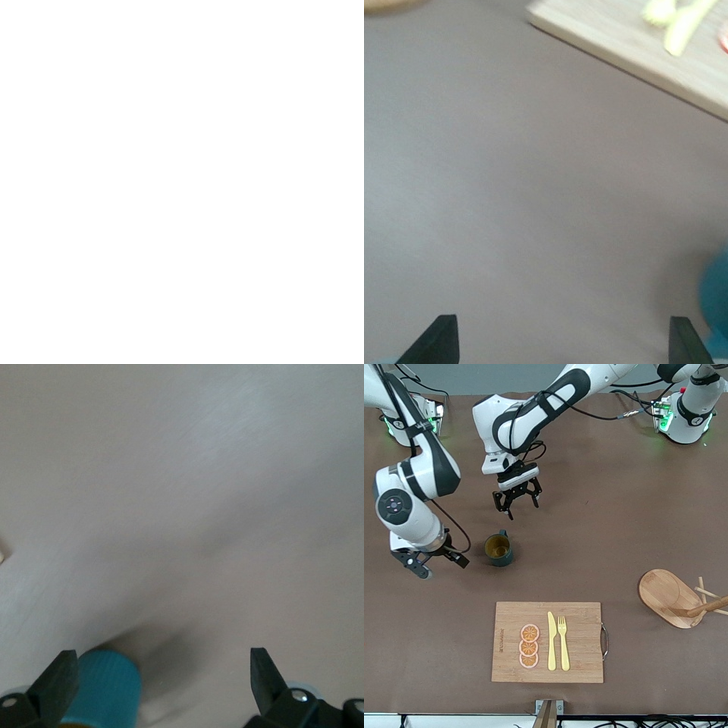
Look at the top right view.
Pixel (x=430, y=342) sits 128 millimeters from the camera.
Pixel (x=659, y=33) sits 382 millimeters from the camera.
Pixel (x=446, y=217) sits 295 millimeters from the camera.
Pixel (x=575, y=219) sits 288 millimeters from the camera.
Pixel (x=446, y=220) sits 293 millimeters from the camera.
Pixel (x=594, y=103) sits 353 millimeters from the camera.
